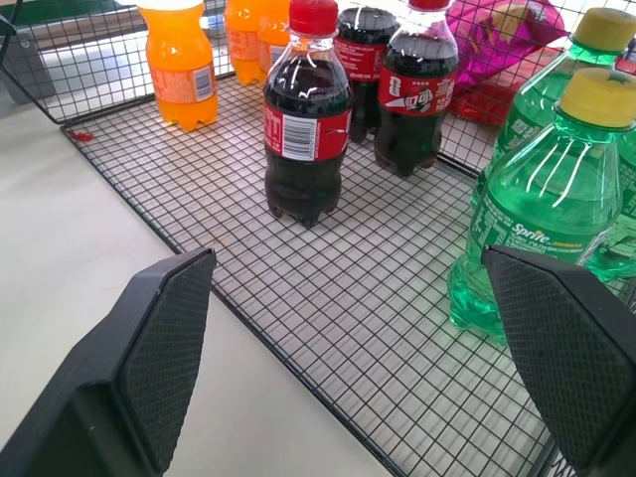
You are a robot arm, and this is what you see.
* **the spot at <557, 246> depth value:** 0.19 metres
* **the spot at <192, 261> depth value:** 0.09 metres
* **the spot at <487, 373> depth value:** 0.24 metres
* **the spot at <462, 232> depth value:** 0.33 metres
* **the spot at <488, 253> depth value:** 0.10 metres
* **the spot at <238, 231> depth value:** 0.32 metres
